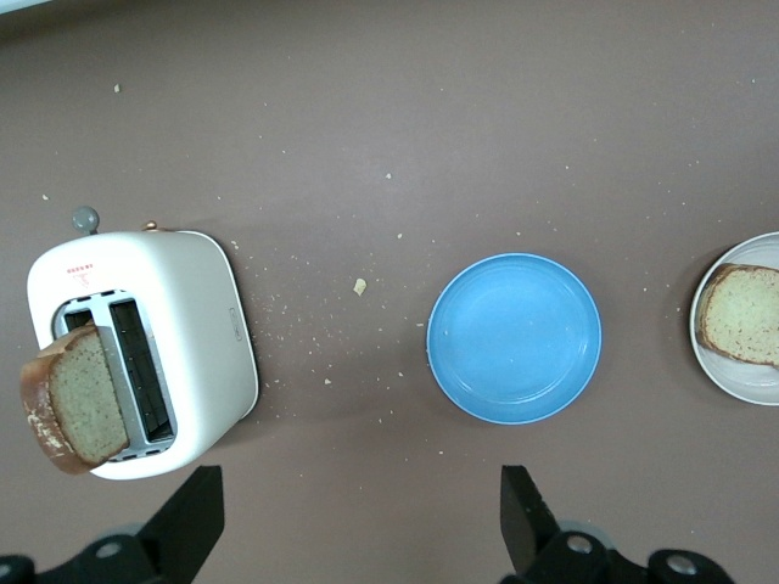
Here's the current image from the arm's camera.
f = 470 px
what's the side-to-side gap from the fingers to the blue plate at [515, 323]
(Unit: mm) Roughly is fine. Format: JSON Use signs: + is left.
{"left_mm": -152}
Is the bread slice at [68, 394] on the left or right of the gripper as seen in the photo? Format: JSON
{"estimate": "left"}
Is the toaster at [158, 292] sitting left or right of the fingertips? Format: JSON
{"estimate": "left"}
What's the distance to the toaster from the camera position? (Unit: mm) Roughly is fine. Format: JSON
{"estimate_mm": 405}
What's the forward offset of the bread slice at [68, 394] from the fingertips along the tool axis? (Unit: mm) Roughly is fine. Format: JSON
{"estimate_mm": 192}
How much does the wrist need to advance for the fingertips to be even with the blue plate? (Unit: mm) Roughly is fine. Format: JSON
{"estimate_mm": 389}
